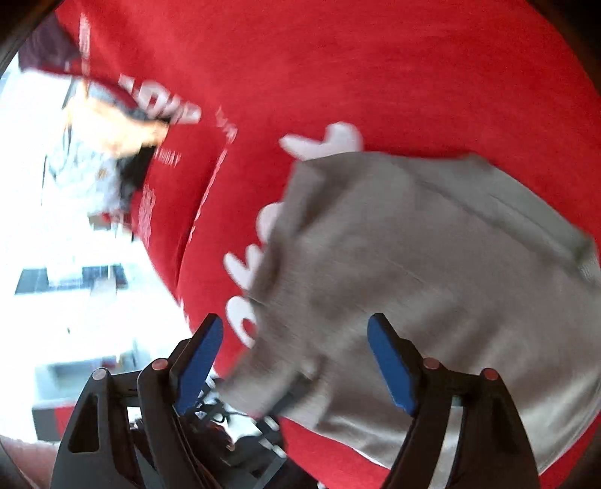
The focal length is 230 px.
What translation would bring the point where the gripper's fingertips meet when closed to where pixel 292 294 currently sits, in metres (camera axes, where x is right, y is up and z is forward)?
(-0.005, -0.001, 0.093)

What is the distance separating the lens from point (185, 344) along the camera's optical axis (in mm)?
85

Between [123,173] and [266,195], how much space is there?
2.435 ft

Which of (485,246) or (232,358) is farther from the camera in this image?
(232,358)

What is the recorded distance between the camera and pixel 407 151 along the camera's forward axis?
17.6 cm

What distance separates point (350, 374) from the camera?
192 millimetres

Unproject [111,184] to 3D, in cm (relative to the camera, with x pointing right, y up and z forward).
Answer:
(-70.3, 27.1, 64.7)

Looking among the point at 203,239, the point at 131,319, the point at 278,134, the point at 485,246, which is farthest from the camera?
the point at 131,319

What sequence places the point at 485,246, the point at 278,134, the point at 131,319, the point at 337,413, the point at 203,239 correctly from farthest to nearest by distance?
the point at 131,319, the point at 203,239, the point at 278,134, the point at 337,413, the point at 485,246

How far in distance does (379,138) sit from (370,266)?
12.0 cm

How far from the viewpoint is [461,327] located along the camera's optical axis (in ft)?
0.470

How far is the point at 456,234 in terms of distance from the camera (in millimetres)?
151

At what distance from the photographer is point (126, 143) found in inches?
23.06

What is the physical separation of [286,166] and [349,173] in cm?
10.1

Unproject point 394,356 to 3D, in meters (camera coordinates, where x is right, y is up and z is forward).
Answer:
(0.039, -0.040, 0.079)

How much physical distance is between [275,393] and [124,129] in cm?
88.1

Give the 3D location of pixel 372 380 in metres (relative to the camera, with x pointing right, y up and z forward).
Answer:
(0.070, -0.113, 0.180)

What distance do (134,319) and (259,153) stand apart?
3.286 meters

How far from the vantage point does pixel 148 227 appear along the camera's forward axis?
631 mm

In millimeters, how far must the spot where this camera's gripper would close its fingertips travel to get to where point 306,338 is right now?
90

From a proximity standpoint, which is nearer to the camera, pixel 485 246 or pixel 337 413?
pixel 485 246

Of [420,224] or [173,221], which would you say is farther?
[173,221]

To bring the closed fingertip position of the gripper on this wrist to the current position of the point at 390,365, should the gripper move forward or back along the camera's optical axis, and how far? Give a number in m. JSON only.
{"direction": "back", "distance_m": 0.048}

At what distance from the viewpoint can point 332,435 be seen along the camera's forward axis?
0.190 meters

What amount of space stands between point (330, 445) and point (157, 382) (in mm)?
262

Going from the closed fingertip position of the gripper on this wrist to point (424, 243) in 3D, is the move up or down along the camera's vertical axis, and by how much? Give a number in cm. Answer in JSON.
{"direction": "up", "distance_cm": 4.6}

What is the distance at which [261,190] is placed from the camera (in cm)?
30.2
